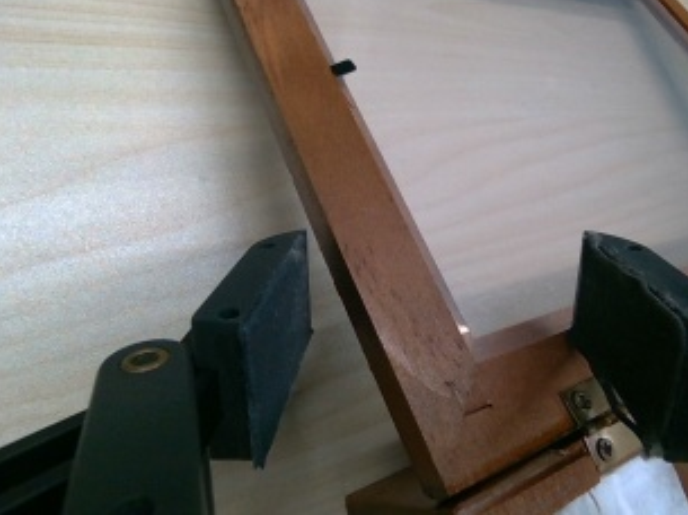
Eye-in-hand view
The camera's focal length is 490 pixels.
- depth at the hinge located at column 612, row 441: 95 mm
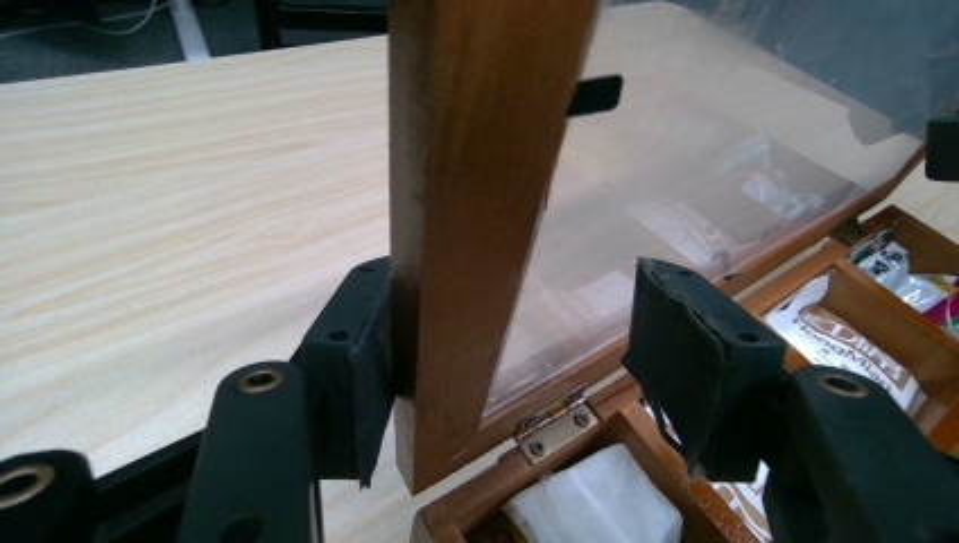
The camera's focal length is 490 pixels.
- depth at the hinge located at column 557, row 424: 135 mm
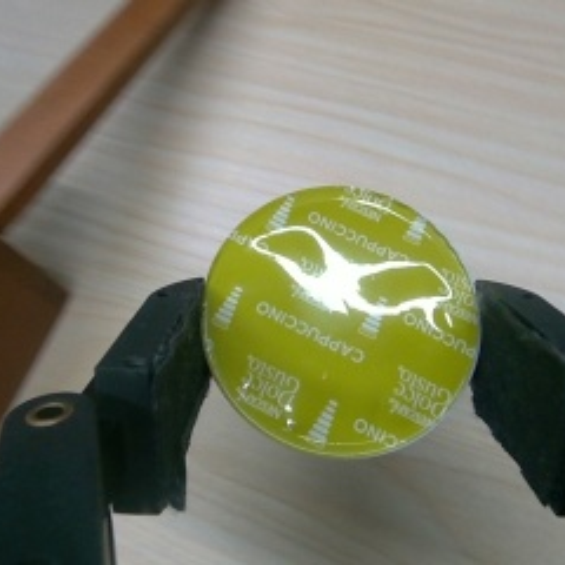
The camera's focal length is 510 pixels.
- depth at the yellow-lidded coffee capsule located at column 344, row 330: 83 mm
